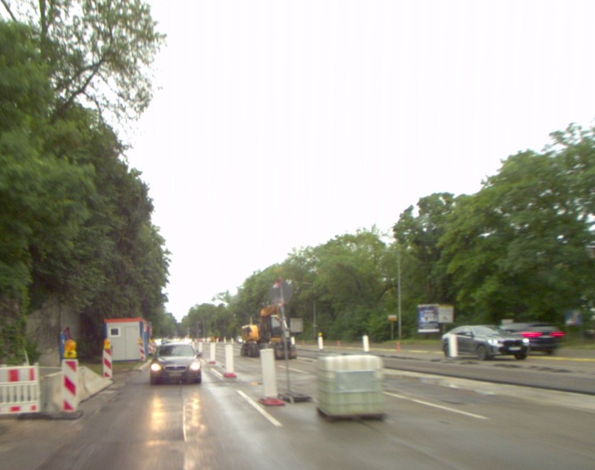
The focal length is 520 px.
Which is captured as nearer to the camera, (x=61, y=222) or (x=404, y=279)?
(x=61, y=222)

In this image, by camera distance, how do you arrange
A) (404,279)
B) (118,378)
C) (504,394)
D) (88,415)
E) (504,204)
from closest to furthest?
(88,415) < (504,394) < (118,378) < (504,204) < (404,279)

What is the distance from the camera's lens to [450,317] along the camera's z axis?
168 feet

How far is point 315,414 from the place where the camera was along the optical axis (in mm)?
11245

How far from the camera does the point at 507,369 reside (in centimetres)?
2142

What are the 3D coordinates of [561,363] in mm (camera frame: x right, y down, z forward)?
(11195, 5831, 25397)

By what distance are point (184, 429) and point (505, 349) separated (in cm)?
2073

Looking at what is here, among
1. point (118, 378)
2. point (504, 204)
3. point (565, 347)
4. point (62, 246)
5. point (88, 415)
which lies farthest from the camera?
point (504, 204)

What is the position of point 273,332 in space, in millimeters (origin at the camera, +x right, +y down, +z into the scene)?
(-1897, 7211, 38812)

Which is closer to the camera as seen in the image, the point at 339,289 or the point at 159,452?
the point at 159,452

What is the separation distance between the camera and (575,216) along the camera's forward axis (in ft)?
136

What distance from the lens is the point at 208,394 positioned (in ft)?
49.9

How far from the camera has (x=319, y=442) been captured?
321 inches

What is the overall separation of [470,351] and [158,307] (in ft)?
186

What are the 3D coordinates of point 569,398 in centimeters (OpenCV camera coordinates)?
(618, 392, 1344)

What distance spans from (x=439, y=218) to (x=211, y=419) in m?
45.8

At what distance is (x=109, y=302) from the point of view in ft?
114

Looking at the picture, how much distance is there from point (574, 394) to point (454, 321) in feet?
125

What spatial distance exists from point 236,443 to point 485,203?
41175 mm

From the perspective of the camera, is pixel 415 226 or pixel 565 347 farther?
pixel 415 226

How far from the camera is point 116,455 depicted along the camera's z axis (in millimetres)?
6774

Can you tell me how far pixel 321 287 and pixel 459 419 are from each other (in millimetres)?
70232

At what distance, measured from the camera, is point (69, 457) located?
6.50 metres
